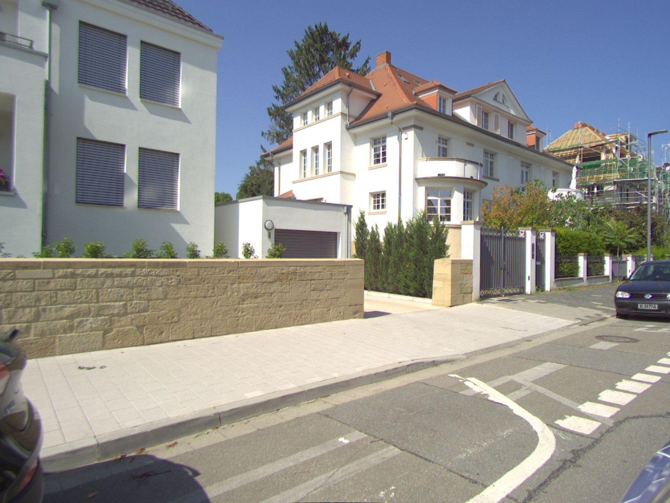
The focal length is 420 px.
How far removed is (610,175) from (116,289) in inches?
1746

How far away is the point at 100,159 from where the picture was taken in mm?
11290

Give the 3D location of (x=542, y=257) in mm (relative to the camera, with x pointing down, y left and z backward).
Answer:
(213, -7539, -15099)

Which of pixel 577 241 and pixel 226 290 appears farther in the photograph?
pixel 577 241

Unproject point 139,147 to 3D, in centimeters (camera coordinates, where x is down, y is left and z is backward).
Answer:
(-286, 562, -1191)

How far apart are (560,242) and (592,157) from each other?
3547cm

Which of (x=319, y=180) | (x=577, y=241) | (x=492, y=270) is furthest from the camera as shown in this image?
(x=319, y=180)

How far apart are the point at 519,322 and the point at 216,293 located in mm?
6726

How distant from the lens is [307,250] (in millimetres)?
14175

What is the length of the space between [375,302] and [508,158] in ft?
64.1

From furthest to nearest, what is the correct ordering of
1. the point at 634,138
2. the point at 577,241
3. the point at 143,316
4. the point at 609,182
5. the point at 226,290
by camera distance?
the point at 634,138, the point at 609,182, the point at 577,241, the point at 226,290, the point at 143,316

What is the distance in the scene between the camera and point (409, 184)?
69.4 ft

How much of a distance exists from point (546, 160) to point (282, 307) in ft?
94.8

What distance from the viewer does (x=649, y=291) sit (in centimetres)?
992

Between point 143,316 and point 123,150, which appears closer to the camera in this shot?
point 143,316

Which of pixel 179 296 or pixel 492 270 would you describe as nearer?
pixel 179 296

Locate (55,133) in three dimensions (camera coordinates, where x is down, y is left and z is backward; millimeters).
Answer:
(-2885, 7066, -10528)

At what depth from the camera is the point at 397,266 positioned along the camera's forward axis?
13351 millimetres

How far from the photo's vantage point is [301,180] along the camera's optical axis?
26447 millimetres

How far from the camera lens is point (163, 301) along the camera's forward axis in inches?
256

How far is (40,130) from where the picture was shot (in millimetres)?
10330

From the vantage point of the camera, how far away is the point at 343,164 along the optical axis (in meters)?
23.6

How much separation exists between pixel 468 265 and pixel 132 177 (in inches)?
386
